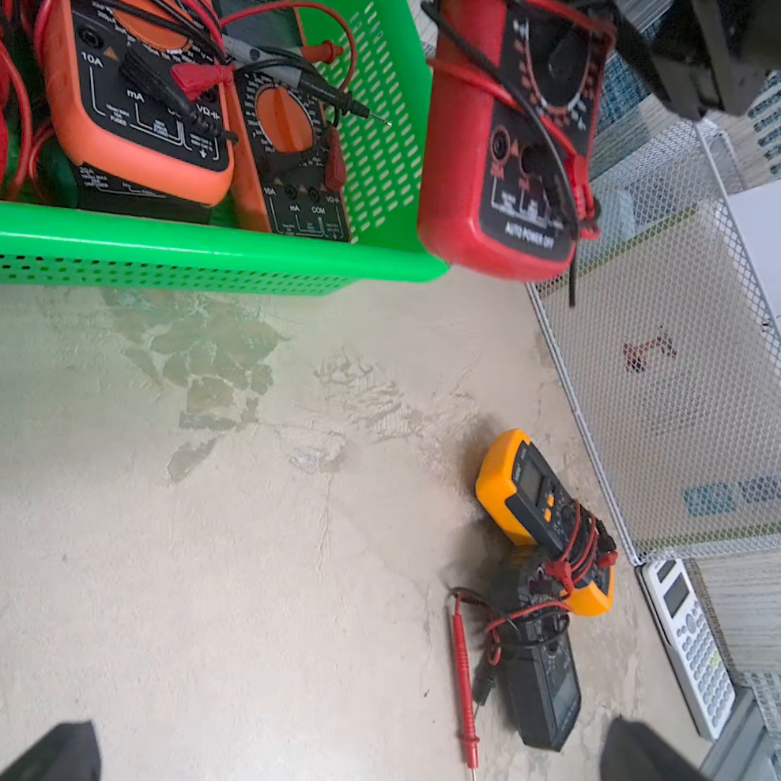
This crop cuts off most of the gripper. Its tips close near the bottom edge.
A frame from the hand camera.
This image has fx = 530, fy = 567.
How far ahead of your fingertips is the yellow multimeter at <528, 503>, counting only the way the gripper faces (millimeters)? 261
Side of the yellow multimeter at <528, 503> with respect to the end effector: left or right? right
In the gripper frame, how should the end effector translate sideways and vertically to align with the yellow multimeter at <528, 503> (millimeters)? right: 126, down: 117
